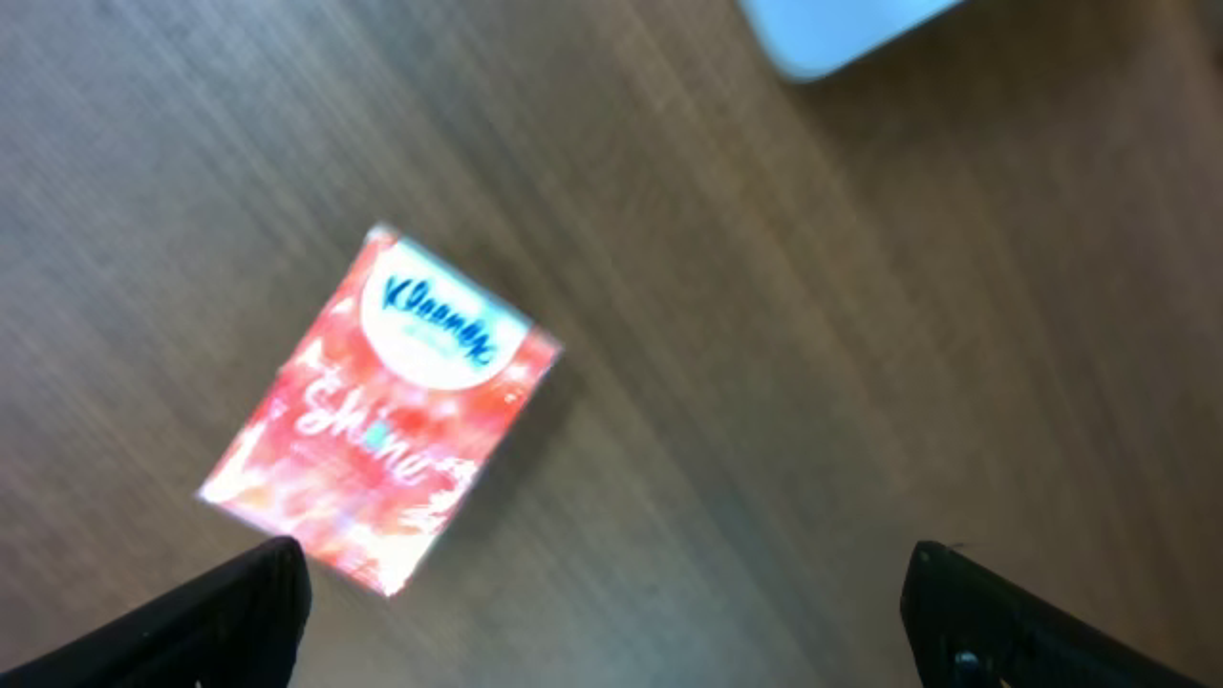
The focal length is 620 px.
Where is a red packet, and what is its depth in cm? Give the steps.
Position in the image: (409, 375)
Edge pixels: (291, 359), (472, 479)
Span in the image = √((472 - 291)² + (479 - 359)²) = 217 px
True span ≈ 5.0 cm
Depth = focal length · true span / span in the image = 620 · 5.0 / 217 = 14.3 cm
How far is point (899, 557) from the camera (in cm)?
21.2
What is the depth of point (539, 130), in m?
0.174
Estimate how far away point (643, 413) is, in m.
0.189
